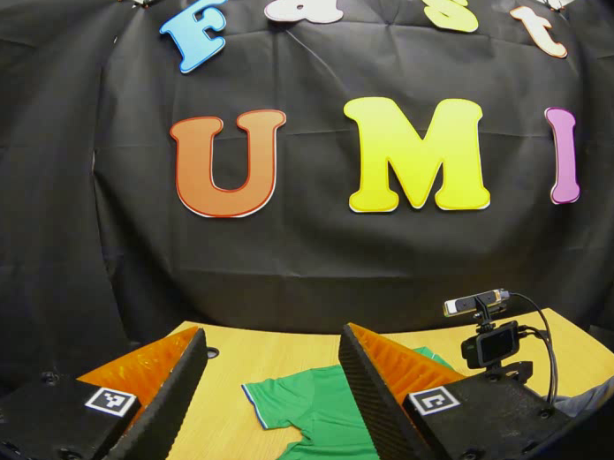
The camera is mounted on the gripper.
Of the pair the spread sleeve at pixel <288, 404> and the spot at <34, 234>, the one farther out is the spot at <34, 234>.
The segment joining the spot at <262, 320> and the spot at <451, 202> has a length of 53.9 cm.
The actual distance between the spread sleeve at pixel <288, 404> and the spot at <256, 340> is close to 26.6 cm.
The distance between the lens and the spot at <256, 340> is 60.1 cm.
